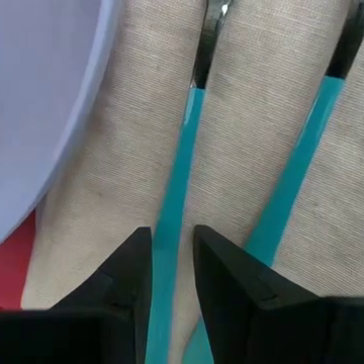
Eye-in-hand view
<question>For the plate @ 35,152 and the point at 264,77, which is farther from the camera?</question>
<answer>I think the plate @ 35,152.</answer>
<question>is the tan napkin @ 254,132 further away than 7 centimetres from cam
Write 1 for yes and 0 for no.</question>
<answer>1</answer>
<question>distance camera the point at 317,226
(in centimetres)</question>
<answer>The point at 317,226 sits about 10 centimetres away.</answer>
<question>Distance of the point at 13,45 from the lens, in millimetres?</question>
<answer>Close to 115 millimetres.</answer>
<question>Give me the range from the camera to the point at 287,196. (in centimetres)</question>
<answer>Estimated at 10 centimetres.</answer>
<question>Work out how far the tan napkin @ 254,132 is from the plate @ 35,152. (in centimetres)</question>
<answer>I get 8 centimetres.</answer>
